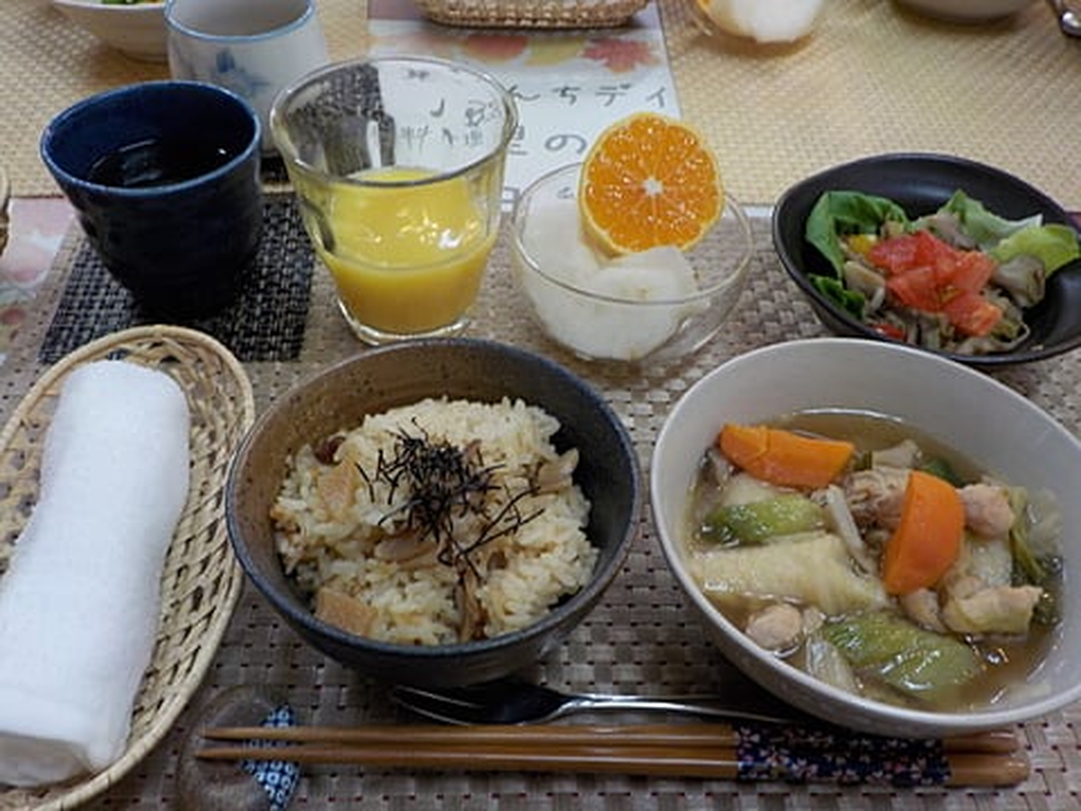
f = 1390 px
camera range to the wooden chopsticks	361 mm
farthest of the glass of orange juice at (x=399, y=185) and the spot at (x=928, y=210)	the spot at (x=928, y=210)
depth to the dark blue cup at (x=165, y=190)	441 mm
